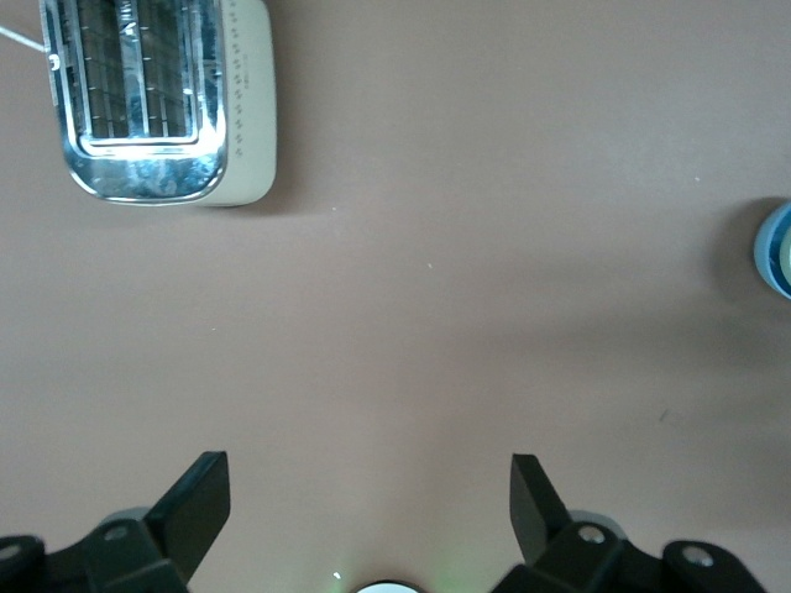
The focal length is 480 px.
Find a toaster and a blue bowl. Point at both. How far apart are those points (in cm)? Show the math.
Toaster: at (158, 99), depth ≈ 43.8 cm
Blue bowl: at (769, 247), depth ≈ 53.3 cm
Gap in the image plane ≈ 65.0 cm
Depth gap = 53.3 - 43.8 = 9.5 cm
Straight-line distance = sqrt(gap in the image plane^2 + depth gap^2) = sqrt(65.0^2 + 9.5^2) = 65.7 cm
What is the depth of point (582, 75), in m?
0.561
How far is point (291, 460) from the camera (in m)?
0.661
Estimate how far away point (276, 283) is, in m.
0.618
